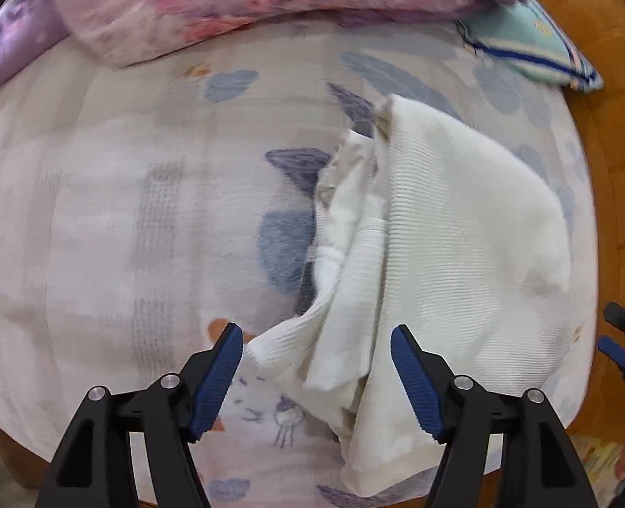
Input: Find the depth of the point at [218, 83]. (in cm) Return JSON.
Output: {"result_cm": 24.2}
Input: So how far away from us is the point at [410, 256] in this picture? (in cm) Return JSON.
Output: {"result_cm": 16.7}
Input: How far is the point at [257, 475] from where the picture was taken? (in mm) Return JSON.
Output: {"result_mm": 237}
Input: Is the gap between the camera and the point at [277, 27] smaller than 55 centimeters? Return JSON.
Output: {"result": true}
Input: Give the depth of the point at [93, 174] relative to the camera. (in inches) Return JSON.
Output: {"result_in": 8.6}
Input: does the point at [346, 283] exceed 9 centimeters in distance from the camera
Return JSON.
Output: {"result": true}
